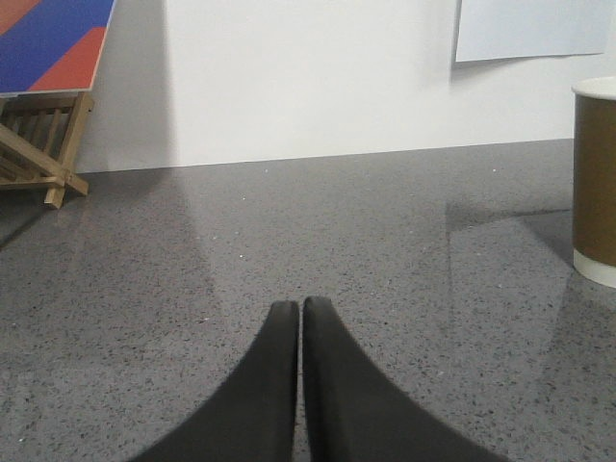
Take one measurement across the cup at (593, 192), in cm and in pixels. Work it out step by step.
True size ≈ 13.7 cm
Endpoints: (593, 79), (593, 281)
Size in the image = 281 - 79 = 202 px
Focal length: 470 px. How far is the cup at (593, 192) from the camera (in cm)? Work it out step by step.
Distance from the camera = focal length * true size / size in the image = 470 * 13.7 / 202 = 31.9 cm
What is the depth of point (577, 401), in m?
0.227
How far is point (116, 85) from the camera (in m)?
0.663
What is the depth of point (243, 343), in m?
0.285
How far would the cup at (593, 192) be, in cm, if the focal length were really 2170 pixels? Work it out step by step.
Distance from the camera = focal length * true size / size in the image = 2170 * 13.7 / 202 = 147.2 cm
